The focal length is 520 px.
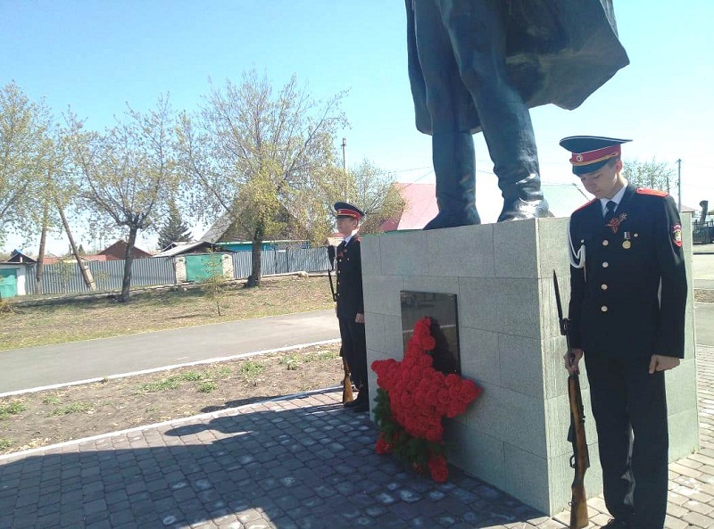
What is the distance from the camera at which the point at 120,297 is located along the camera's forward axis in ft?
64.7

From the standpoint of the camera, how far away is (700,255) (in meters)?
25.6

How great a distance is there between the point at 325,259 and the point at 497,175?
84.6 ft

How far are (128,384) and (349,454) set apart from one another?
4218 mm

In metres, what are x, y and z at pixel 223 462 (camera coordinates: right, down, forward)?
(-0.97, 1.43, 3.78)

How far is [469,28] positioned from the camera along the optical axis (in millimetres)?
3121

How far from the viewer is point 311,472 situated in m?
3.47

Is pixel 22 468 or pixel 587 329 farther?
pixel 22 468

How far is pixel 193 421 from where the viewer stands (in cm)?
487

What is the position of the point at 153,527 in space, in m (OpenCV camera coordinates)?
(-1.13, 1.47, 2.91)

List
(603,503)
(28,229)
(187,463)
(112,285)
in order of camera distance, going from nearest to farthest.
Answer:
(603,503) < (187,463) < (28,229) < (112,285)

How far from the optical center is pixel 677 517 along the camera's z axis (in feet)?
8.34

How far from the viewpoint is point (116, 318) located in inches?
625

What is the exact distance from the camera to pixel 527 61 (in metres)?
3.38

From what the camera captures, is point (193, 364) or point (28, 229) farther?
point (28, 229)

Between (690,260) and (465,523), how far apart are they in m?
2.08

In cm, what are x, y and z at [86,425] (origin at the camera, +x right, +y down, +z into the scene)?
(-267, 158, 514)

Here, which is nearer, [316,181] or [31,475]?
[31,475]

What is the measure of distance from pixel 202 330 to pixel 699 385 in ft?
31.4

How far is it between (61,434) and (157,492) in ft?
7.03

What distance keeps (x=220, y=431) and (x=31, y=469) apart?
141 centimetres

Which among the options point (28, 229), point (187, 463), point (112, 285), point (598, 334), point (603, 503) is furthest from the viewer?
point (112, 285)

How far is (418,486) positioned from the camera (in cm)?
313
